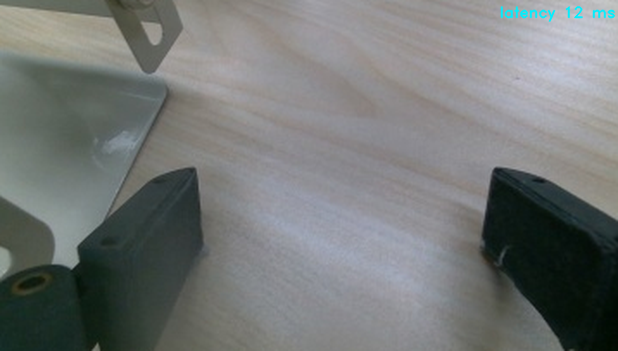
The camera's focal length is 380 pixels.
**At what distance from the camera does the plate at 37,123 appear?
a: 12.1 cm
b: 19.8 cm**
a

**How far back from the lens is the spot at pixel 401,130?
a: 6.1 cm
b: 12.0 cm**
b

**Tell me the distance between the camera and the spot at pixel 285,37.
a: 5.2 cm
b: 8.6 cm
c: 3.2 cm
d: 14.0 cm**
d

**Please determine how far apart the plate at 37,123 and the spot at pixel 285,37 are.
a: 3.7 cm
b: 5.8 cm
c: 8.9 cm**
c

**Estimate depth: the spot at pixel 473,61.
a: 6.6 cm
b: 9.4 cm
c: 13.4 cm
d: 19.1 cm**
c

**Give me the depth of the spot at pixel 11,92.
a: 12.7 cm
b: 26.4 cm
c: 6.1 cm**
a

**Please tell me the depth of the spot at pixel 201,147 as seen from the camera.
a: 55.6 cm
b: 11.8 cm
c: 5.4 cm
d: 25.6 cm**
b

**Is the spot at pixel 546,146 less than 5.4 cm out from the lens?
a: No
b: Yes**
a

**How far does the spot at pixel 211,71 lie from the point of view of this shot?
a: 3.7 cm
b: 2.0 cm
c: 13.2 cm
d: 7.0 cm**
c

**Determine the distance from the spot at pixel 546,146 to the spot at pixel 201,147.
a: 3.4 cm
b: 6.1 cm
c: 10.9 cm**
c

